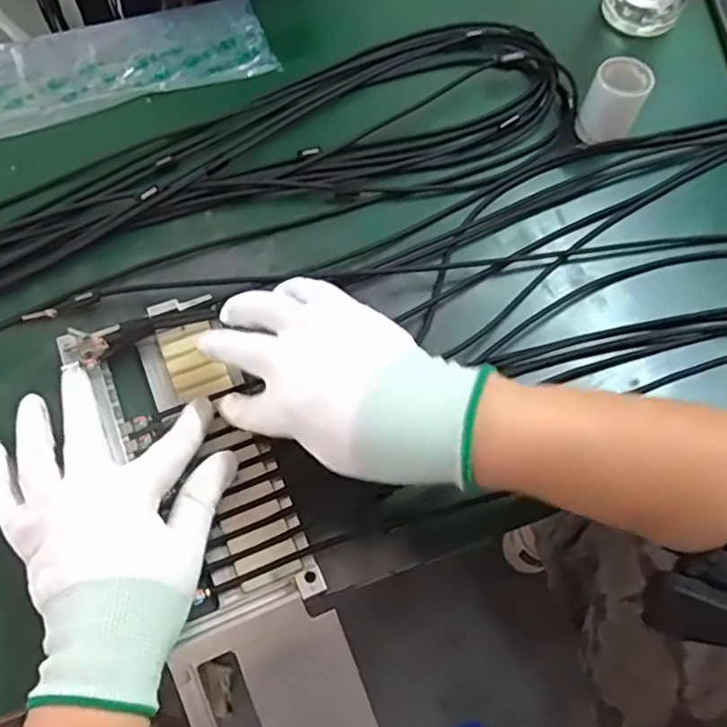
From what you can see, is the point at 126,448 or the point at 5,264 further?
the point at 5,264

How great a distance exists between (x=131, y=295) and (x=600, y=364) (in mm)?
317

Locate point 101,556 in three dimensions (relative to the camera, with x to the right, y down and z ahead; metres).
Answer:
(-0.128, 0.094, 0.313)

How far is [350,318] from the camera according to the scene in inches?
13.55

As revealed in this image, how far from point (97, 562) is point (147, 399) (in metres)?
0.114

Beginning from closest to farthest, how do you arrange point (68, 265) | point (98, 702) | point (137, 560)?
point (98, 702), point (137, 560), point (68, 265)

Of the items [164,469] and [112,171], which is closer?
[164,469]

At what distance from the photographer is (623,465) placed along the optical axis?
317 millimetres

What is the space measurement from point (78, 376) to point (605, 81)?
1.356 feet

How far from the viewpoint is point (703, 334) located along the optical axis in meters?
0.438

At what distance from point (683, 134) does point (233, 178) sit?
343 millimetres

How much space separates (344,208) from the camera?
1.518ft

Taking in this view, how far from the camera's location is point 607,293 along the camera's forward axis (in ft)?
1.485

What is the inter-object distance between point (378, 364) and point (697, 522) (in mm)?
168

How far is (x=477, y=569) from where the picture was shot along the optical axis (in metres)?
0.889

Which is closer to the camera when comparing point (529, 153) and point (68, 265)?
point (68, 265)

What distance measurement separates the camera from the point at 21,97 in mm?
492

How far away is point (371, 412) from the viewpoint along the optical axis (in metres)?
0.314

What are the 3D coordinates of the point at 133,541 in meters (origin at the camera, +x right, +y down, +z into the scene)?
(-0.115, 0.089, 0.321)

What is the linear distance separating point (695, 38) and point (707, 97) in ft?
0.189

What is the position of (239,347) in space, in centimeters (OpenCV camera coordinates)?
(-6.9, -0.9, 35.5)

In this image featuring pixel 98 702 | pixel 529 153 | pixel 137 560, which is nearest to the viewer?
pixel 98 702

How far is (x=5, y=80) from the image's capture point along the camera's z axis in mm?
498
